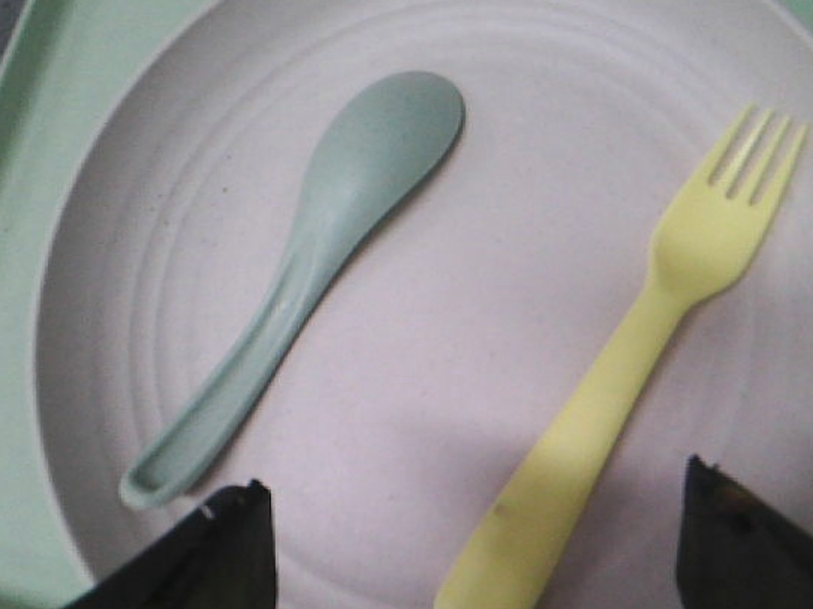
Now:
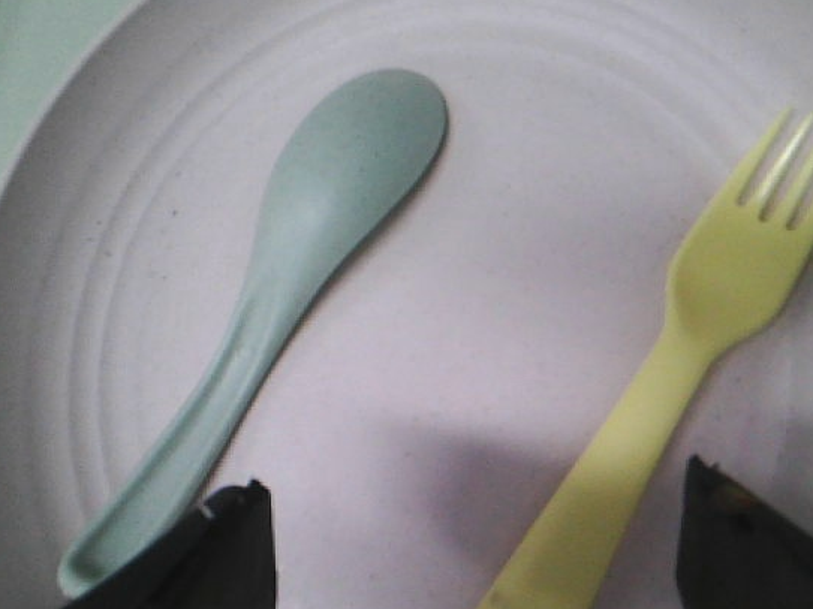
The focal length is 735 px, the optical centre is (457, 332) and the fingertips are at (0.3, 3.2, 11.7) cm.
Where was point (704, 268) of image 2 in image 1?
[680, 235]
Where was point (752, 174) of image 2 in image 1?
[721, 159]
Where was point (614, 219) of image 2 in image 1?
[605, 197]
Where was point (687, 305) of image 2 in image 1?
[665, 267]
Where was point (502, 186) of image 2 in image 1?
[509, 168]
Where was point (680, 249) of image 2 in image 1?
[660, 220]
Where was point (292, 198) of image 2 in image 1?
[331, 172]
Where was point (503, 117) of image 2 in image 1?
[512, 112]
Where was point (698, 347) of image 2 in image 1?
[674, 302]
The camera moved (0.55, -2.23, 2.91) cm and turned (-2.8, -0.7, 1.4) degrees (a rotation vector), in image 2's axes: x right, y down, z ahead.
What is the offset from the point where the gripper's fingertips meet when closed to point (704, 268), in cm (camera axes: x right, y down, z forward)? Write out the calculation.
Same point in image 1: (680, 235)
Lens distortion: small
Without the rotation = (680, 235) rotated by (2.8, 0.7, -1.4) degrees = (689, 192)
Shift in y = 192 − 268 = -76 px
Pixels from centre = 192 − 332 = -140 px
Depth = (focal length × move down − pixels from centre × move ahead) / shift = (735 × (-2.23) − (-140) × 2.91) / (-76) = (-1639.05 − (-407.4)) / (-76) = -1231.65 / (-76) = 16.2 cm
Right of the camera = (x − centre x) × depth / focal length = (704 − 457) × 16.2 / 735 = 5.4 cm
Down from the camera = (y − centre y) × depth / focal length = (268 − 332) × 16.2 / 735 = -1.4 cm
Offset = (right, down, depth) − fingertips = (5.4, -1.4, 16.2) − (0.3, 3.2, 11.7) = (5.1, -4.6, 4.5) cm
Between the fingers? no
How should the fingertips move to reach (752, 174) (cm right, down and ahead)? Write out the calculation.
Same point in image 1: (721, 159)
Lens distortion: small
Without the rotation = (721, 159) rotated by (2.8, 0.7, -1.4) degrees = (730, 113)
Shift in y = 113 − 174 = -61 px
Pixels from centre = 113 − 332 = -219 px
Depth = (focal length × move down − pixels from centre × move ahead) / shift = (735 × (-2.23) − (-219) × 2.91) / (-61) = (-1639.05 − (-637.29)) / (-61) = -1001.76 / (-61) = 16.4 cm
Right of the camera = (x − centre x) × depth / focal length = (752 − 457) × 16.4 / 735 = 6.6 cm
Down from the camera = (y − centre y) × depth / focal length = (174 − 332) × 16.4 / 735 = -3.5 cm
Offset = (right, down, depth) − fingertips = (6.6, -3.5, 16.4) − (0.3, 3.2, 11.7) = (6.3, -6.7, 4.7) cm
Between the fingers? no
